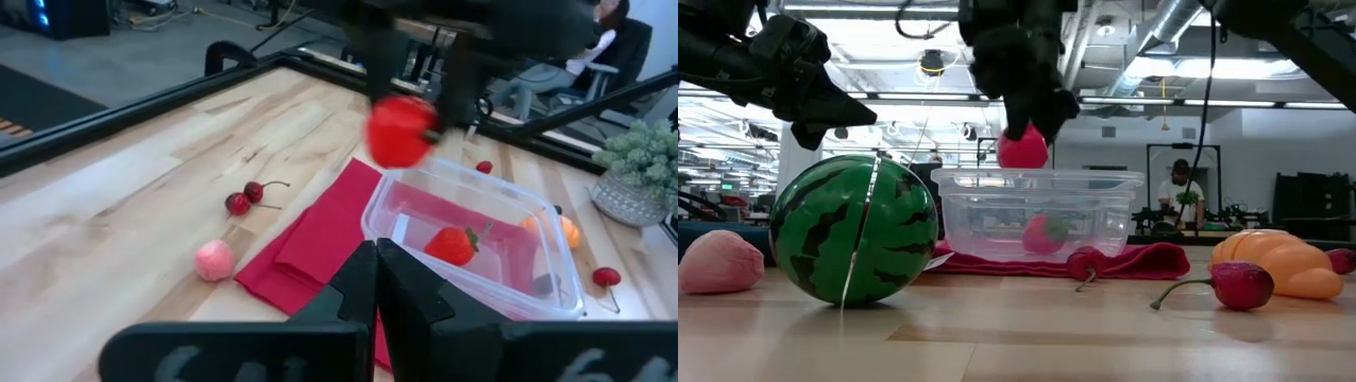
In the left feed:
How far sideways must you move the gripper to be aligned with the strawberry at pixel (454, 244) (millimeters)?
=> 91 mm right
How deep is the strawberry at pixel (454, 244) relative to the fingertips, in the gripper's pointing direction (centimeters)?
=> 18.3 cm
